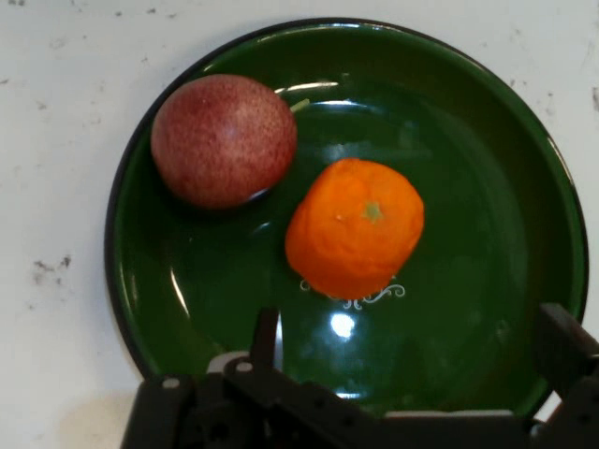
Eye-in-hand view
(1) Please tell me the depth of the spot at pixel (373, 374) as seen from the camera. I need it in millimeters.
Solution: approx. 275 millimeters
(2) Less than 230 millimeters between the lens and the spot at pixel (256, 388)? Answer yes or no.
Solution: yes
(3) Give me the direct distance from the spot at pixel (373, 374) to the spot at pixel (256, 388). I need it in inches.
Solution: approx. 6.6 inches
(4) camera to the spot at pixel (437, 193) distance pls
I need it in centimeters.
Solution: approx. 30.8 centimeters
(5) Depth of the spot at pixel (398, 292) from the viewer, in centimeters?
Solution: approx. 28.9 centimeters
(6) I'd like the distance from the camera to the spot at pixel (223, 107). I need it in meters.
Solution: approx. 0.247 meters
